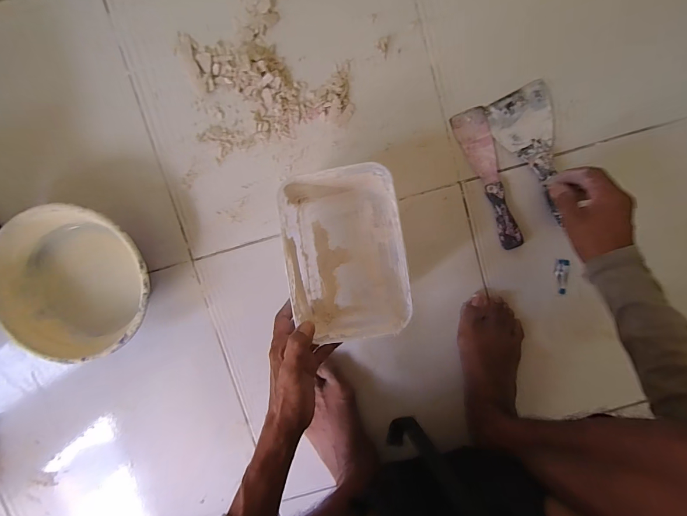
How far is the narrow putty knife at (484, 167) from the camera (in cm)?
48.2
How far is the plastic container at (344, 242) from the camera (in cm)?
43.3
